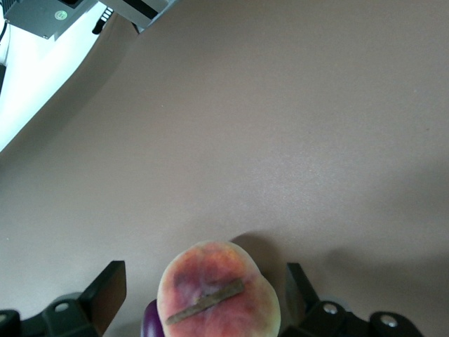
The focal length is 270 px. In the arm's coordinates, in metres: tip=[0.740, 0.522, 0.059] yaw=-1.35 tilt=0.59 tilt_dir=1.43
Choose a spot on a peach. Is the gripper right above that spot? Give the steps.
Peach: at (218, 293)
Spot straight below the gripper: (208, 268)
Gap right in the picture ~ 0.013 m
Gap up in the picture ~ -0.010 m
Picture right, in the arm's axes = (cos(yaw), sin(yaw)) = (cos(-1.35), sin(-1.35)) = (0.219, -0.976)
Picture up, in the arm's axes = (-sin(yaw), cos(yaw)) = (0.976, 0.219)
Move = gap right * picture right + gap up * picture up = 0.013 * (0.219, -0.976) + (-0.010) * (0.976, 0.219) = (-0.007, -0.015) m
Target = tip + move = (0.740, 0.522) + (-0.007, -0.015) = (0.733, 0.507) m
Length of the move = sqrt((-0.007)**2 + (-0.015)**2) = 0.017 m
Lined up (within 0.02 m)? 0.017 < 0.02, so yes
